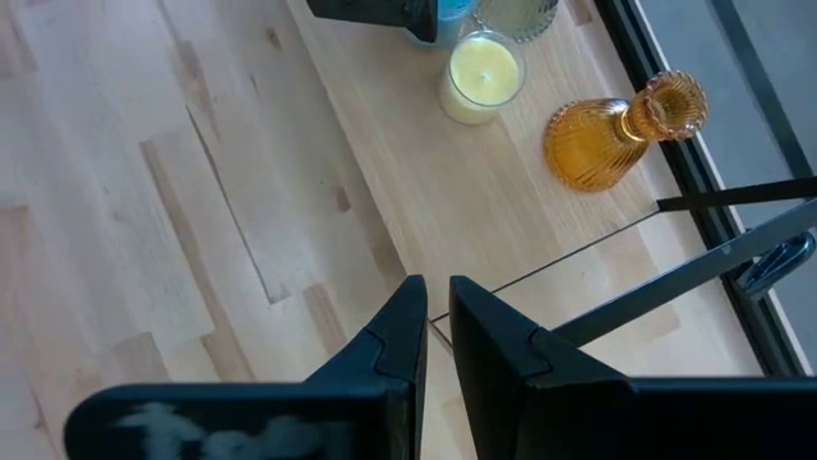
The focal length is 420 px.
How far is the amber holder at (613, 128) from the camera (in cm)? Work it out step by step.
Physical span: about 10.4 cm
Opposite edges: (544, 160), (706, 106)
Span in pixels = sqrt((706 - 544)^2 + (160 - 106)^2) = 171 px
Depth = focal length * physical span / span in pixels = 420 * 10.4 / 171 = 25.5 cm
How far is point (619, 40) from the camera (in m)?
0.363
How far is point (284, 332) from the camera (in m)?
0.319
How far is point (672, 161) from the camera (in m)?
0.363
